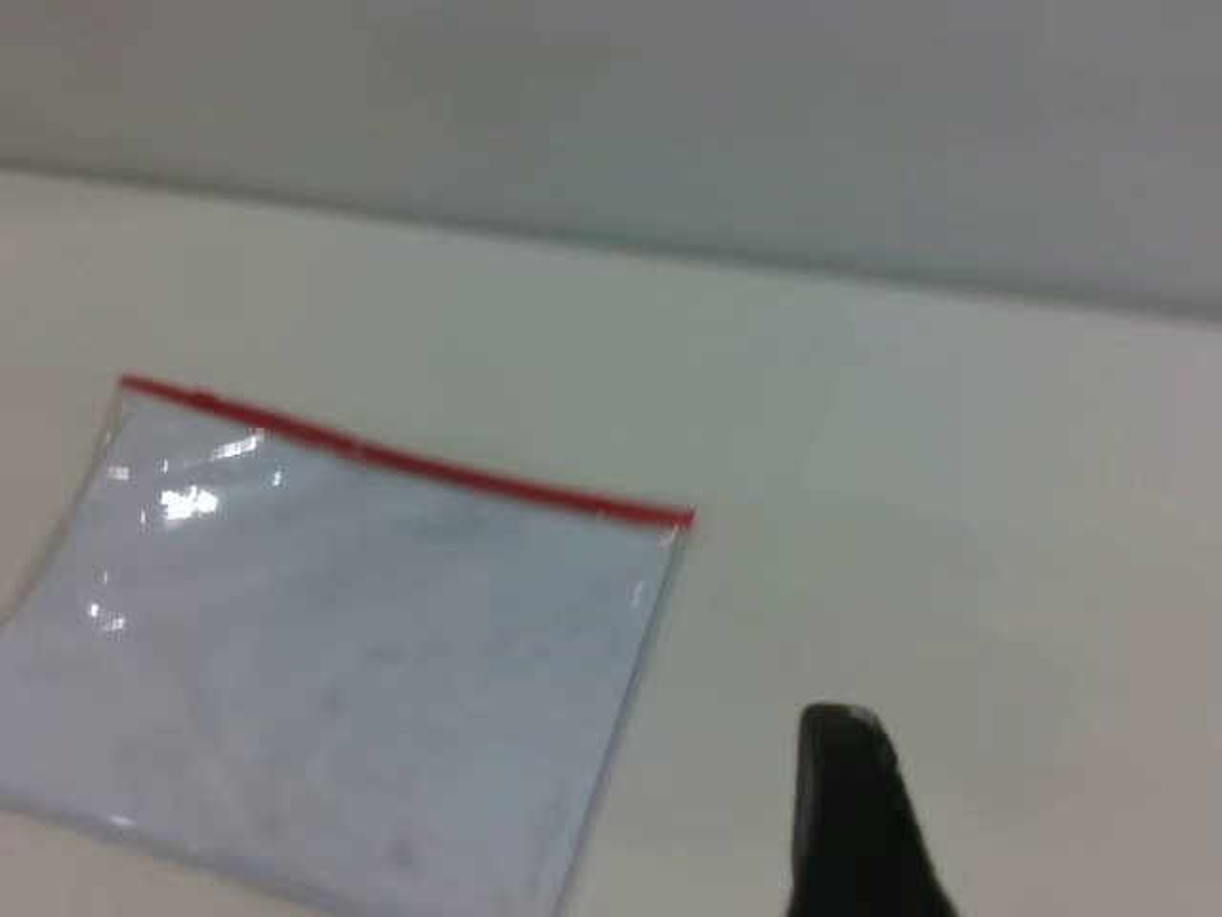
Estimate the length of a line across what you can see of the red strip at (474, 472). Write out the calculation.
True size ≈ 31.8 cm
Endpoints: (150, 395), (690, 524)
Apparent size = √((690 - 150)² + (524 - 395)²) = 555 px
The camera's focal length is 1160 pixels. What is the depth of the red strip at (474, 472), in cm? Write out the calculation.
Distance = focal length · true size / apparent size = 1160 · 31.8 / 555 = 66.5 cm
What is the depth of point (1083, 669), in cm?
52.7
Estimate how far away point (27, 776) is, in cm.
52.7
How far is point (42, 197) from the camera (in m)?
0.779
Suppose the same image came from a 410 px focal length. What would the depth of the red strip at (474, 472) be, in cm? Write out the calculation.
Distance = focal length · true size / apparent size = 410 · 31.8 / 555 = 23.5 cm
